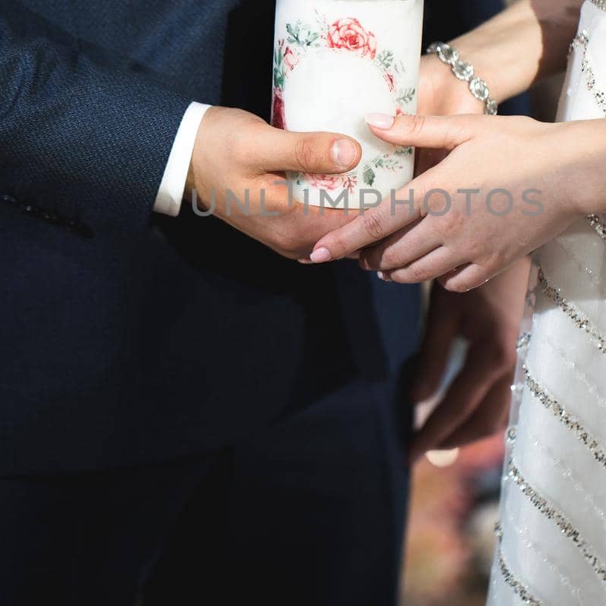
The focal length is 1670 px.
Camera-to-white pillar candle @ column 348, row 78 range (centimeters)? 99.8
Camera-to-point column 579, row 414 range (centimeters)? 104.1
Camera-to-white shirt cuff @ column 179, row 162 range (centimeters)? 104.7
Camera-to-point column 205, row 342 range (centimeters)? 117.3
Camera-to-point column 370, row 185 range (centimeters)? 103.3
